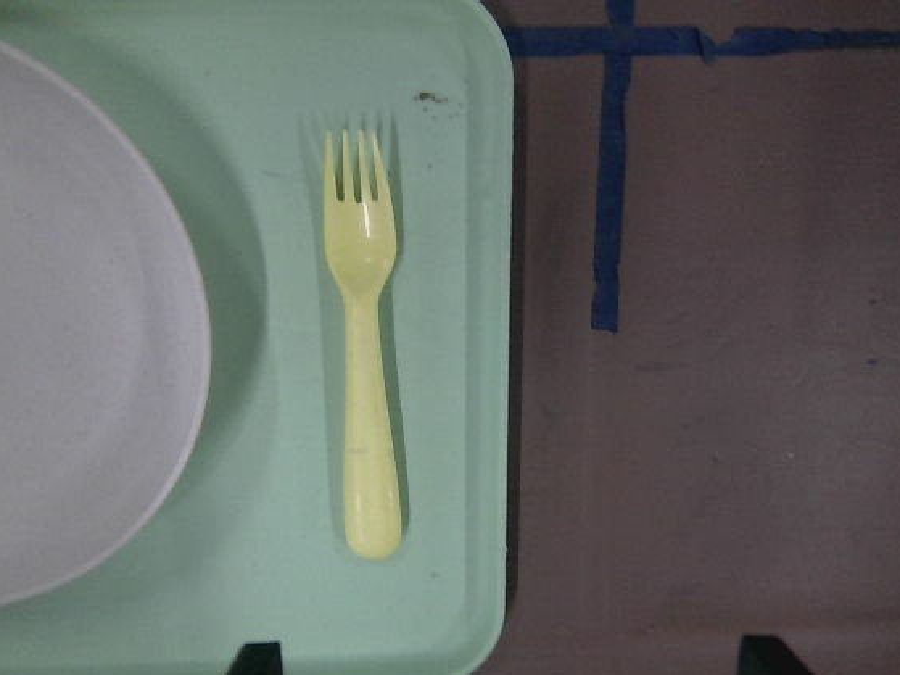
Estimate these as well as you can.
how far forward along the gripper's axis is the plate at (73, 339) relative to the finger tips 4.5 in
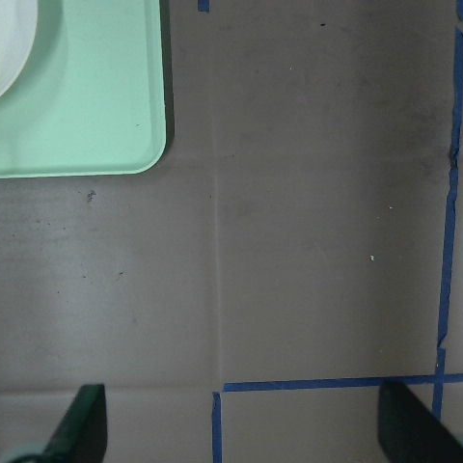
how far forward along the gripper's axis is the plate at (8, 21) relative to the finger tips 10.5 in
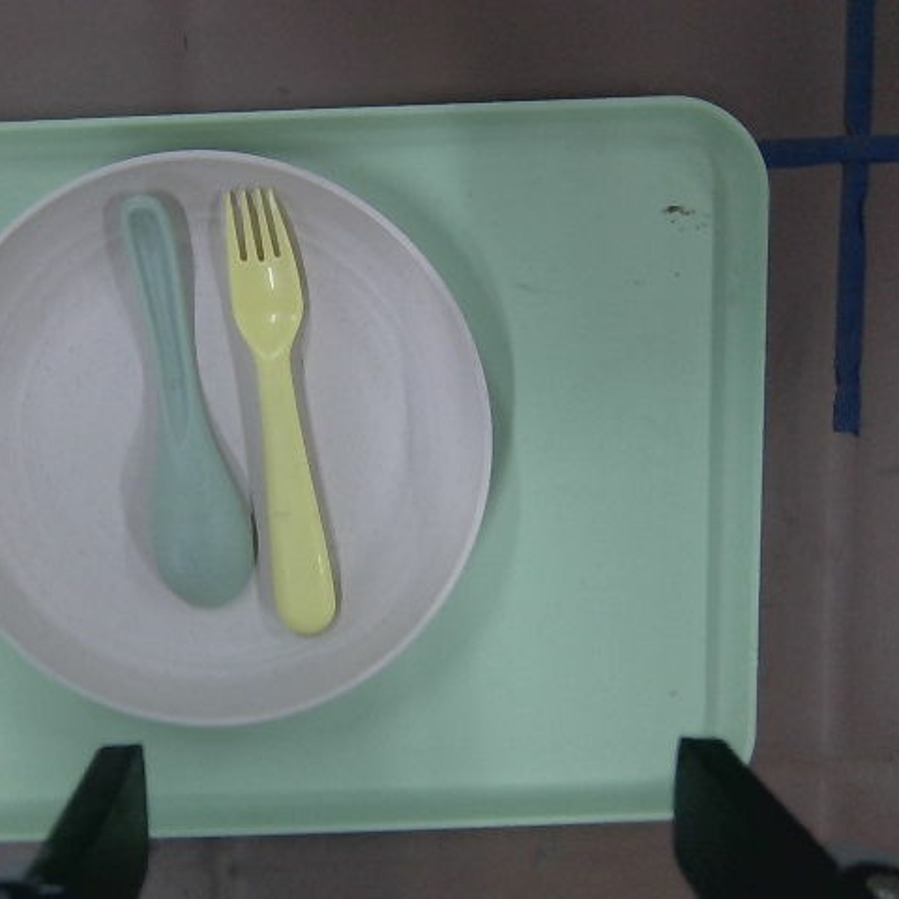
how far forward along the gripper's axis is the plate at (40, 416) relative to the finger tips 6.4 in
